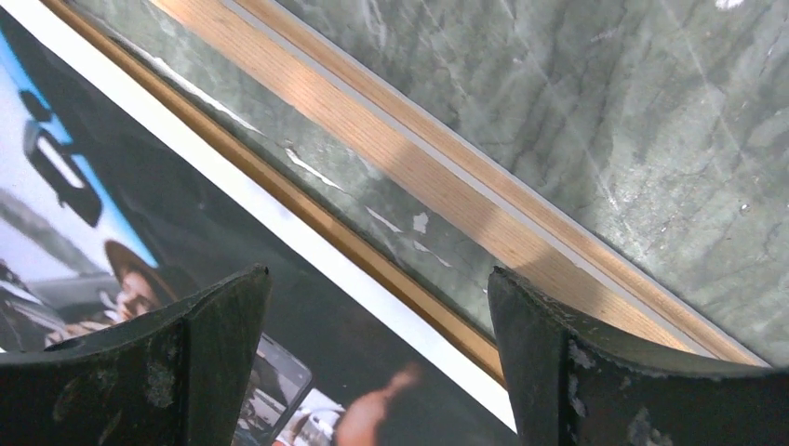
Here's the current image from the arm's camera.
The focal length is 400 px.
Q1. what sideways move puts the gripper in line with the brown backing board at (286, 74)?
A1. Left: 3.5 cm

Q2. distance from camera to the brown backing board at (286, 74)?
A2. 15.2 cm

